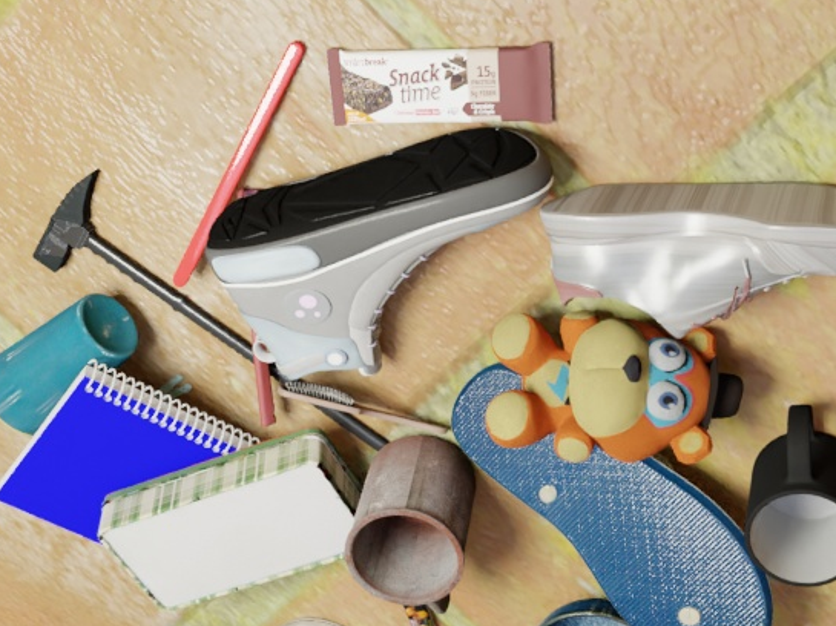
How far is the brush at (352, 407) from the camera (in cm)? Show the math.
Opposite edges: (279, 386), (449, 428)
Physical span across the line of sight ≈ 13.5 cm
Span in the image = √((449 - 279)² + (428 - 386)²) = 175 px
Focal length ≈ 1410 px
Distance = focal length · physical span / span in the image = 1410 · 13.5 / 175 = 108.8 cm
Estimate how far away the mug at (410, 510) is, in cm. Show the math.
Opposite edges: (410, 436), (410, 607)
Physical span across the line of sight ≈ 13.3 cm
Span in the image = 607 - 436 = 171 px
Distance = focal length · physical span / span in the image = 1410 · 13.3 / 171 = 109.7 cm
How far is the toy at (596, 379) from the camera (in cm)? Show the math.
Opposite edges: (497, 360), (738, 379)
Physical span across the line of sight ≈ 17.0 cm
Span in the image = √((738 - 497)² + (379 - 360)²) = 242 px
Distance = focal length · physical span / span in the image = 1410 · 17.0 / 242 = 99.0 cm
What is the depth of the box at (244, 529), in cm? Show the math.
Opposite edges: (116, 556), (358, 481)
Physical span across the line of sight ≈ 20.5 cm
Span in the image = √((358 - 116)² + (556 - 481)²) = 253 px
Distance = focal length · physical span / span in the image = 1410 · 20.5 / 253 = 114.2 cm
